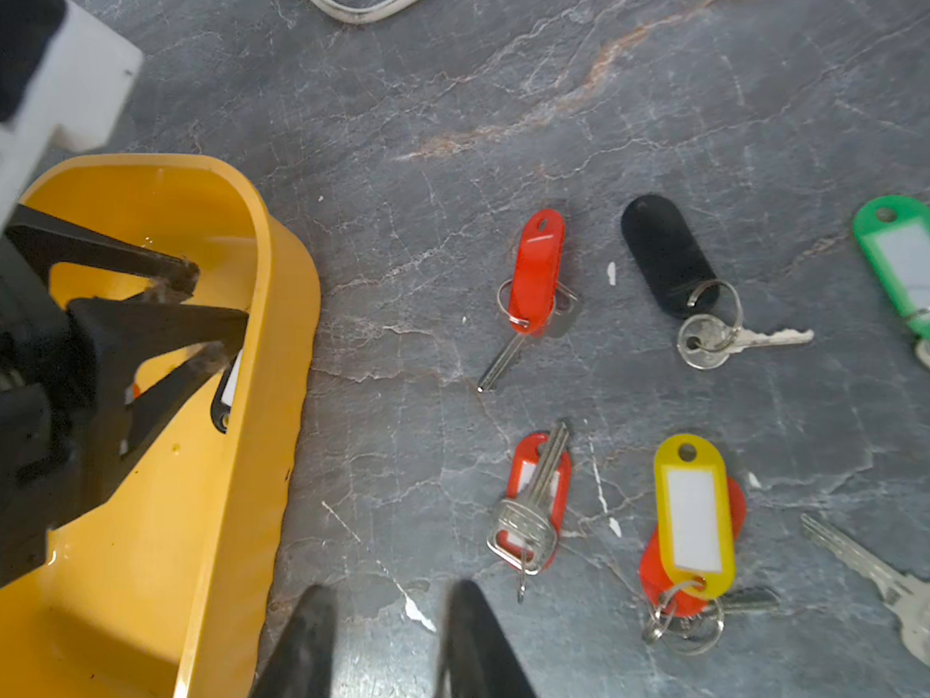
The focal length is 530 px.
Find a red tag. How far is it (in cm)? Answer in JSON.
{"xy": [687, 607], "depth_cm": 17.8}
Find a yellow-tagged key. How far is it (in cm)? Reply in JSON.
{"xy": [687, 463], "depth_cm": 18.6}
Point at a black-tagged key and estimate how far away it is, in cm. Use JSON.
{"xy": [661, 242], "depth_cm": 20.6}
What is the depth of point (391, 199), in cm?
25.9
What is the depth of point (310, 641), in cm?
7.6
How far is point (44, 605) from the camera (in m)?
0.28
